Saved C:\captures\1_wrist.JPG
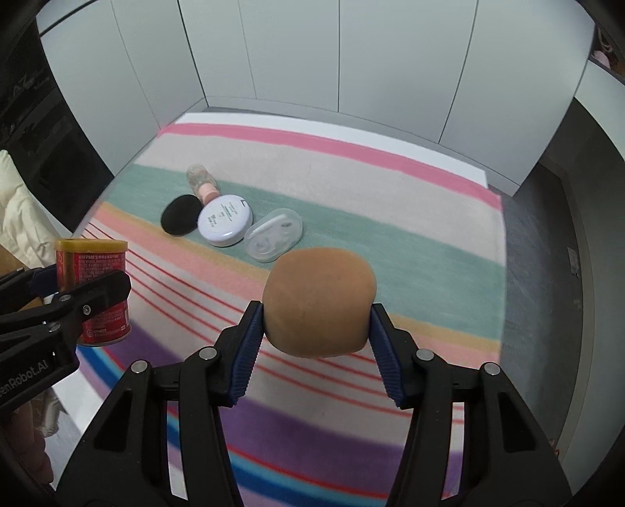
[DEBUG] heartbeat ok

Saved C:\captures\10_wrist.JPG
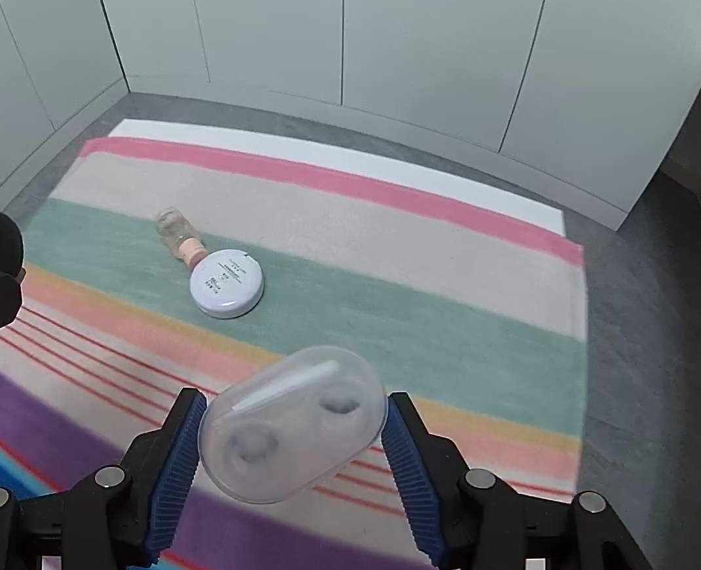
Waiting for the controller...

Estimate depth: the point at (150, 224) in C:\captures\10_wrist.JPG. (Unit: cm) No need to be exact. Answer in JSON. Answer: {"answer_cm": 34}
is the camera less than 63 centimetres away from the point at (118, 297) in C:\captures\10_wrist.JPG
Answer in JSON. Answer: {"answer": true}
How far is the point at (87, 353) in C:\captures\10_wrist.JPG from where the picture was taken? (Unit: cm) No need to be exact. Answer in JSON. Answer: {"answer_cm": 26}
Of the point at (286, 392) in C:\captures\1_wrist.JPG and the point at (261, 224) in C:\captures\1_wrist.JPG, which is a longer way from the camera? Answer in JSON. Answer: {"answer": "point at (261, 224) in C:\\captures\\1_wrist.JPG"}
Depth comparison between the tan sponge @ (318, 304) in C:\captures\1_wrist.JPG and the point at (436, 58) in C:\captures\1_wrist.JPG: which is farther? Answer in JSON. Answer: {"answer": "point at (436, 58) in C:\\captures\\1_wrist.JPG"}
